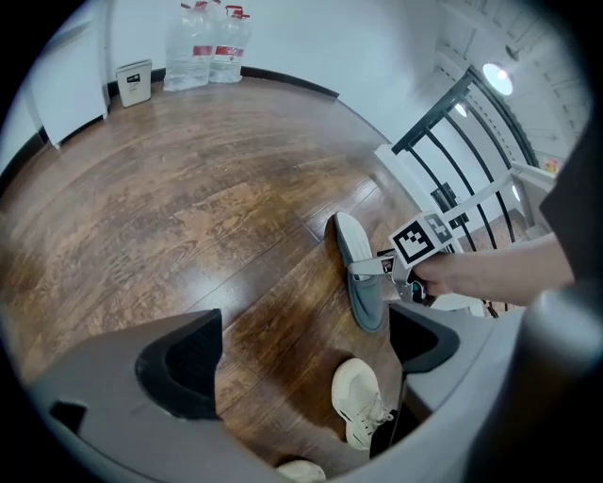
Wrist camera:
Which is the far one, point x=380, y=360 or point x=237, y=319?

point x=380, y=360

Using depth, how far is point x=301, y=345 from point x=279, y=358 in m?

0.050 meters

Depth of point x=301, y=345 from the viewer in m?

0.240 meters

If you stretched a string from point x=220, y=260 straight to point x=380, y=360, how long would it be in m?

0.469 meters

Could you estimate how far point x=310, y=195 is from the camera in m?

0.418 meters

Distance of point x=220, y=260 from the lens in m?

0.242 meters

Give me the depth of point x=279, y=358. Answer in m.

0.212 meters

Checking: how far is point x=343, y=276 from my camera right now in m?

0.349 meters

